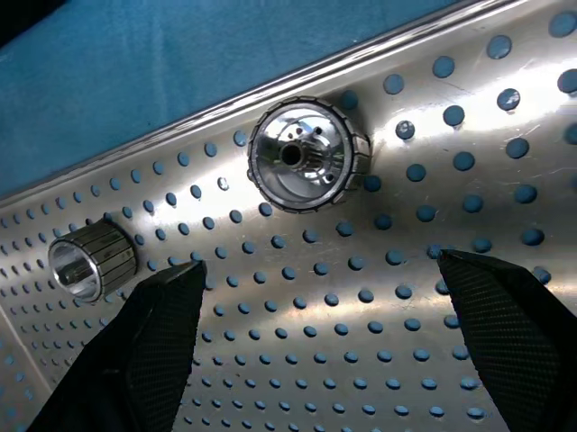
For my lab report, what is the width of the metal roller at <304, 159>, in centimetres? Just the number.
4.7

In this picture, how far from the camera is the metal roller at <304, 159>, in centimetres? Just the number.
14.1

